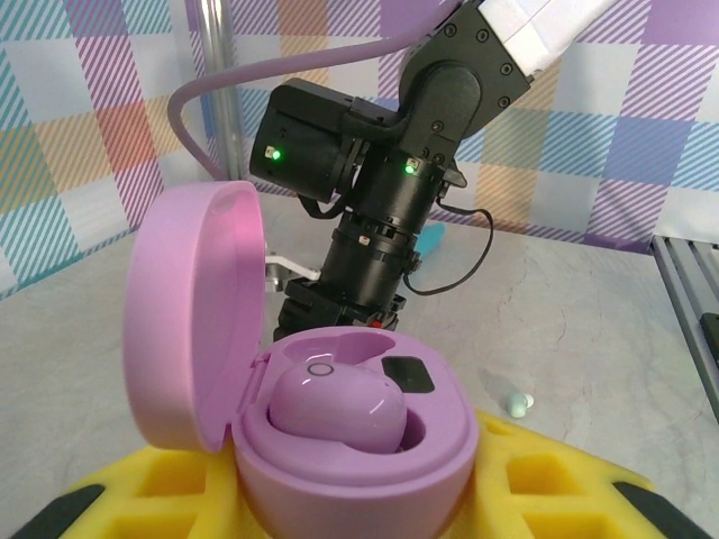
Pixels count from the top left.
Q: If the lid tows the pink earbud at (x=351, y=404) behind it, which way is the pair heading in the image, left or right?
A: Left
Q: Someone sharing the camera's viewpoint is told to glance toward the pink charging case at (x=188, y=328). With 12 o'clock straight ahead, should they glance nearer 3 o'clock or 9 o'clock?
A: 9 o'clock
Q: If you sort the pink earbud at (x=351, y=404) and the lid by x ascending, which is at index 0, the pink earbud at (x=351, y=404) or the lid?
A: The lid
